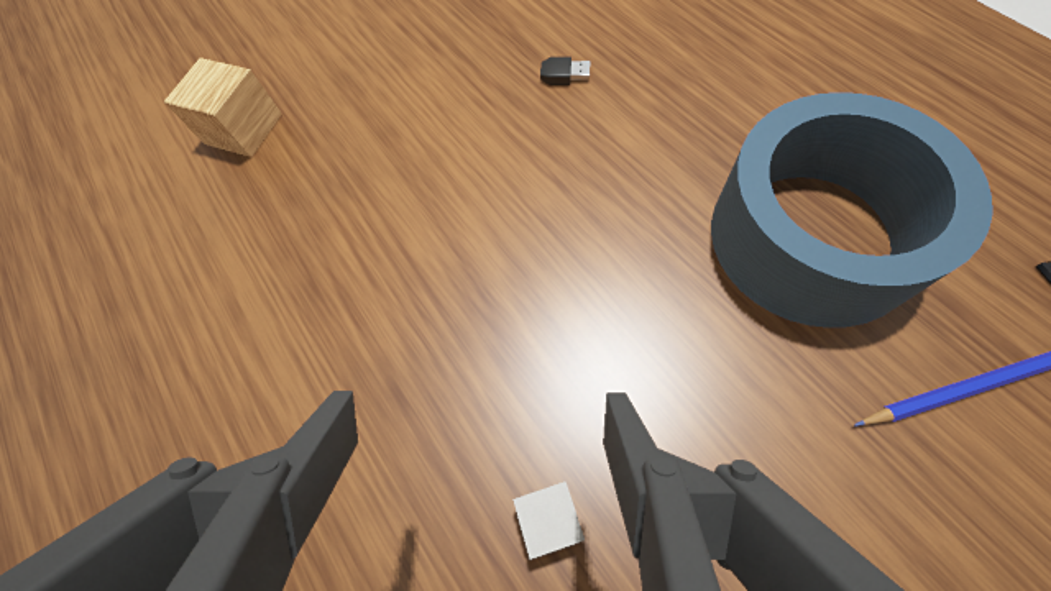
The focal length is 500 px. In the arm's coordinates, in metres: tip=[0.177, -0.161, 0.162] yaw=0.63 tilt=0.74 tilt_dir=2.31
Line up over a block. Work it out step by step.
Block: pixel (549, 519)
Where the gripper would land, going straight down: (520, 462)
Error right in the picture ≈ 0.014 m
Error up in the picture ≈ -0.024 m
Picture right, in the arm's axes = (cos(yaw), sin(yaw)) = (cos(0.63), sin(0.63)) = (0.808, 0.589)
Picture up, in the arm's axes = (-sin(yaw), cos(yaw)) = (-0.589, 0.808)
Move = error right × picture right + error up × picture up = 0.014 × (0.808, 0.589) + (-0.024) × (-0.589, 0.808) = (0.025, -0.011) m
New position = tip + move = (0.177, -0.161) + (0.025, -0.011) = (0.202, -0.172) m
Length of the move = √(0.025² + (-0.011)²) = 0.027 m
Lined up before moving (within 0.02 m)? 0.027 ≥ 0.02, so no
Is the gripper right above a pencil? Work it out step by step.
Pencil: pixel (961, 389)
Where the gripper would land, going straight down: (520, 462)
Error right in the picture ≈ 0.196 m
Error up in the picture ≈ 0.029 m
Picture right, in the arm's axes = (cos(yaw), sin(yaw)) = (cos(0.63), sin(0.63)) = (0.808, 0.589)
Picture up, in the arm's axes = (-sin(yaw), cos(yaw)) = (-0.589, 0.808)
Move = error right × picture right + error up × picture up = 0.196 × (0.808, 0.589) + 0.029 × (-0.589, 0.808) = (0.141, 0.139) m
New position = tip + move = (0.177, -0.161) + (0.141, 0.139) = (0.318, -0.022) m
Length of the move = √(0.141² + 0.139²) = 0.198 m
Lined up (within 0.02 m)? 0.198 ≥ 0.02, so no
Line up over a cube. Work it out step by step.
Cube: pixel (224, 107)
Where the gripper would land, going straight down: (520, 462)
Error right in the picture ≈ -0.171 m
Error up in the picture ≈ 0.195 m
Picture right, in the arm's axes = (cos(yaw), sin(yaw)) = (cos(0.63), sin(0.63)) = (0.808, 0.589)
Picture up, in the arm's axes = (-sin(yaw), cos(yaw)) = (-0.589, 0.808)
Move = error right × picture right + error up × picture up = -0.171 × (0.808, 0.589) + 0.195 × (-0.589, 0.808) = (-0.253, 0.057) m
New position = tip + move = (0.177, -0.161) + (-0.253, 0.057) = (-0.076, -0.104) m
Length of the move = √((-0.253)² + 0.057²) = 0.259 m
Lined up before moving (within 0.02 m)? 0.259 ≥ 0.02, so no
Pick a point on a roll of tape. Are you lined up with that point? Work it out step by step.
Roll of tape: pixel (877, 169)
Where the gripper would land, going straight down: (520, 462)
Error right in the picture ≈ 0.182 m
Error up in the picture ≈ 0.138 m
Picture right, in the arm's axes = (cos(yaw), sin(yaw)) = (cos(0.63), sin(0.63)) = (0.808, 0.589)
Picture up, in the arm's axes = (-sin(yaw), cos(yaw)) = (-0.589, 0.808)
Move = error right × picture right + error up × picture up = 0.182 × (0.808, 0.589) + 0.138 × (-0.589, 0.808) = (0.066, 0.219) m
New position = tip + move = (0.177, -0.161) + (0.066, 0.219) = (0.243, 0.058) m
Length of the move = √(0.066² + 0.219²) = 0.229 m
Lined up (within 0.02 m)? 0.229 ≥ 0.02, so no
